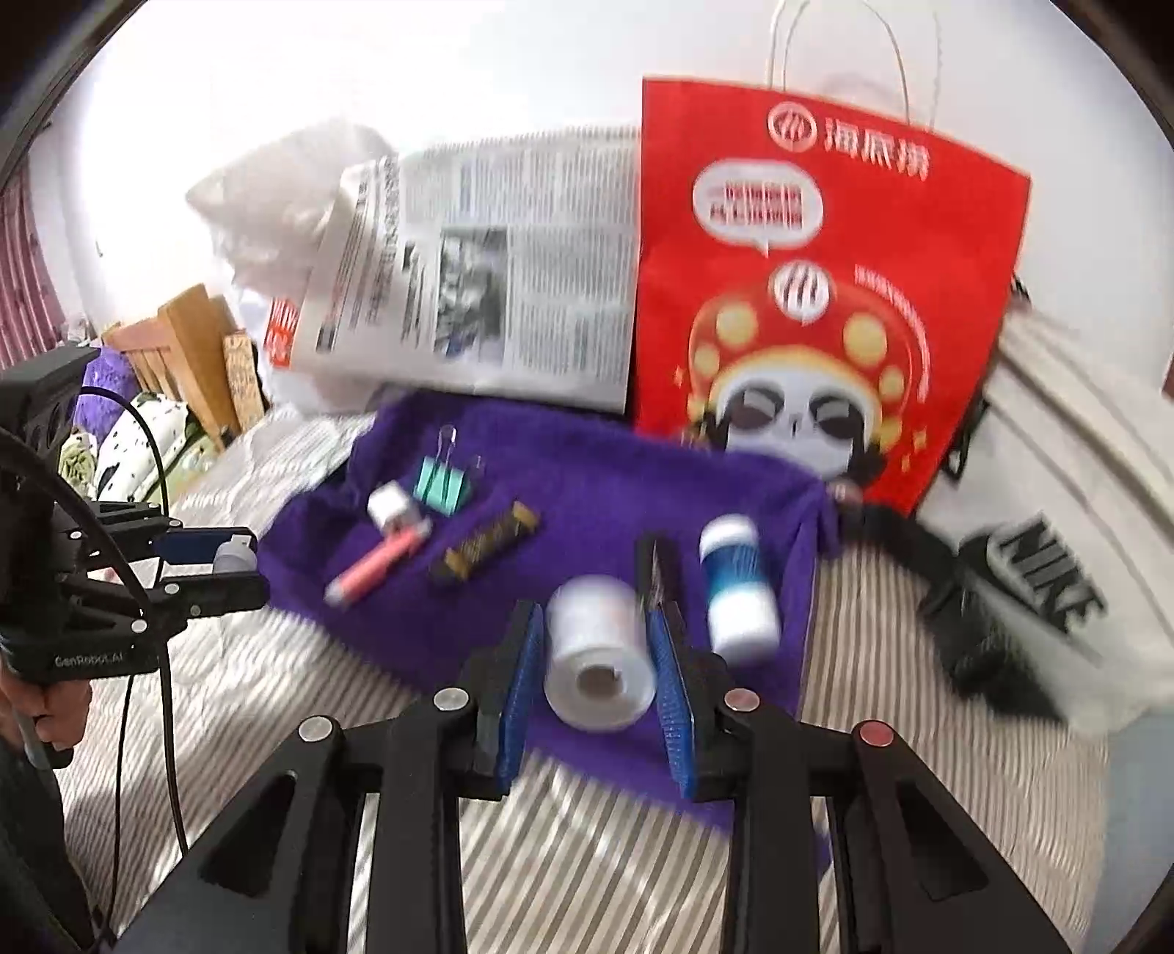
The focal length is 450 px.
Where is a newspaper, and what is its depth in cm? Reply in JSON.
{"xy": [483, 266], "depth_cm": 28.7}
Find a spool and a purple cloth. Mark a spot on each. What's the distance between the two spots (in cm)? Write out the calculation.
Spool: at (601, 677), depth ~ 10.6 cm
Purple cloth: at (601, 485), depth ~ 31.9 cm
Gap across the image ~ 5.4 cm
Depth gap = 31.9 - 10.6 = 21.3 cm
Straight-line distance = sqrt(gap across the image**2 + depth gap**2) = sqrt(5.4**2 + 21.3**2) = 22.0 cm
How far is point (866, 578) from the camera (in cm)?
26.4
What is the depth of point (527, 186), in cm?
24.2
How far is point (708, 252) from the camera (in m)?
0.23
